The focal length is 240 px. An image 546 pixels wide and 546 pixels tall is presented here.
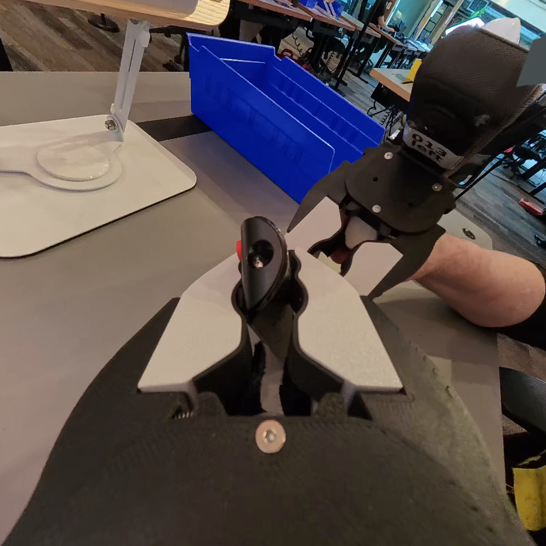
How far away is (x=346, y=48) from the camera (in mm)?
3544

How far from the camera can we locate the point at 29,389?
15.7cm

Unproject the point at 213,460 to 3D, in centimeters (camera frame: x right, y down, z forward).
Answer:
(-1.1, 3.6, 4.6)

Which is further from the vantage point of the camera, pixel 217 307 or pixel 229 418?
pixel 217 307

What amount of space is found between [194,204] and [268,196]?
0.118 meters

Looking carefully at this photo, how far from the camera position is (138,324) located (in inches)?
7.98

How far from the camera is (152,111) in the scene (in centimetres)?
38.1

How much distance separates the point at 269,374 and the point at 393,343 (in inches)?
6.56

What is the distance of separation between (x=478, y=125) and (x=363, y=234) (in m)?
0.098

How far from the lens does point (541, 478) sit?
256 mm

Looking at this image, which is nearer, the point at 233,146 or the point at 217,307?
the point at 217,307

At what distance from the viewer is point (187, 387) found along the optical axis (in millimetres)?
62

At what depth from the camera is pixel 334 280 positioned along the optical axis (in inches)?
3.97

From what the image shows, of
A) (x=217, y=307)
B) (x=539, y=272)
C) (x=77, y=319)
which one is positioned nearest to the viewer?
(x=217, y=307)

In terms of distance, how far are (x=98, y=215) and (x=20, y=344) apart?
131 millimetres

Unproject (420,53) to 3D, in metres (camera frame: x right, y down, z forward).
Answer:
(2.759, -4.100, 4.494)

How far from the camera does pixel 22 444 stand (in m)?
0.143

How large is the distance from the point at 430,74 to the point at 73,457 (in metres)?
0.169

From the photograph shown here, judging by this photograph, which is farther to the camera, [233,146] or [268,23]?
[268,23]

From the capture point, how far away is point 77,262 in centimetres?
21.2

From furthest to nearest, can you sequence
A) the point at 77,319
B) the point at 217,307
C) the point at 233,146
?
the point at 233,146
the point at 77,319
the point at 217,307

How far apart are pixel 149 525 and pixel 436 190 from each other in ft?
0.686

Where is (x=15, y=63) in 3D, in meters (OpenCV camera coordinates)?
(-1.594, -1.300, 1.461)
